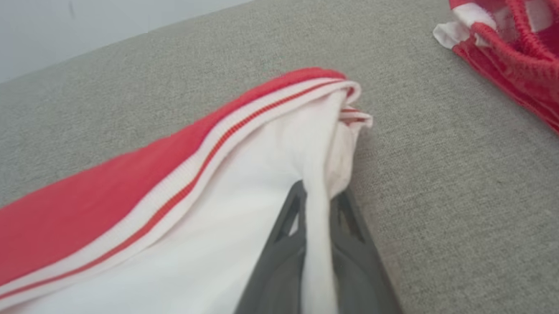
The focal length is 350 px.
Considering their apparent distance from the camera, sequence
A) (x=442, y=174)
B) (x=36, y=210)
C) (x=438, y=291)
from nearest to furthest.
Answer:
(x=438, y=291) < (x=442, y=174) < (x=36, y=210)

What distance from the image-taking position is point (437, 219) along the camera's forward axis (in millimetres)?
122

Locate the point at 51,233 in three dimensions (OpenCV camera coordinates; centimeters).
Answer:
(-9.2, 3.2, 15.5)

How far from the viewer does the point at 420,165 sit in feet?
0.46

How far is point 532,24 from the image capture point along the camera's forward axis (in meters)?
0.15

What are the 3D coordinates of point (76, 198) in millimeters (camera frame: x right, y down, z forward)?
(-89, 19, 169)

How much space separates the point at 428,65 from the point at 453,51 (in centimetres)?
1.9

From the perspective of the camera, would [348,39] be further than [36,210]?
Yes

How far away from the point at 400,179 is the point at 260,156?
0.185 feet

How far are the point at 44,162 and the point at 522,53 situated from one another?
24.7cm

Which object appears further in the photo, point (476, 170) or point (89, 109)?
point (89, 109)

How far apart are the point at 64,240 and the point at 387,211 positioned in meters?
0.13

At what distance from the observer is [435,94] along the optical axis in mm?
168

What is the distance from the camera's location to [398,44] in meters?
0.21

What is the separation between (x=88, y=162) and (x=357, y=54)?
159 mm

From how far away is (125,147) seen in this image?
0.20 meters

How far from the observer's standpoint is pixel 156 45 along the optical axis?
0.994ft

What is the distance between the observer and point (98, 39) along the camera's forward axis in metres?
0.53

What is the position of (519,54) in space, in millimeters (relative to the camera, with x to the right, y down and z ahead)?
(97, -42, 133)

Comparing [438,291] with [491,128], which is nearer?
[438,291]

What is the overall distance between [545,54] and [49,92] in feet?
1.02

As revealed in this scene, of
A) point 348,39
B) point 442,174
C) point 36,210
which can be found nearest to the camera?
point 442,174

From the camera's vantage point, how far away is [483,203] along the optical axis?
0.397ft
